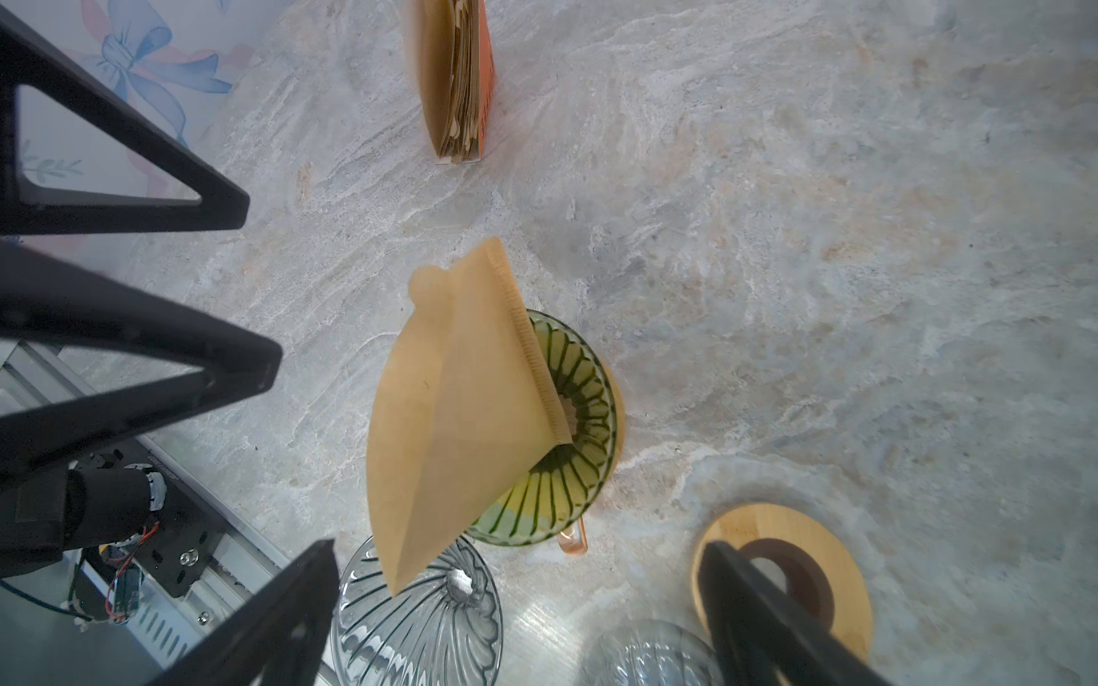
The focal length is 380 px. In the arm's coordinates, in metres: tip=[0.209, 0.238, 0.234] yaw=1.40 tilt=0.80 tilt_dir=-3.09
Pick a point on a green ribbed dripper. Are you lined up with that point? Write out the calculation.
Green ribbed dripper: pixel (576, 381)
Spot straight below the gripper: (552, 526)
Offset right in the picture: about 0.012 m
Offset up in the picture: about 0.057 m
Picture right, in the arm's axes = (cos(yaw), sin(yaw)) = (cos(1.40), sin(1.40)) = (0.170, 0.985)
Picture up, in the arm's axes = (-sin(yaw), cos(yaw)) = (-0.985, 0.170)
Move = offset right * picture right + offset up * picture up = 0.012 * (0.170, 0.985) + 0.057 * (-0.985, 0.170) = (-0.054, 0.022) m
Goal = tip + move = (0.209, 0.238) + (-0.054, 0.022) = (0.155, 0.260) m
Length of the move = sqrt((-0.054)^2 + 0.022^2) = 0.058 m
Lined up (within 0.02 m)? 0.058 >= 0.02, so no
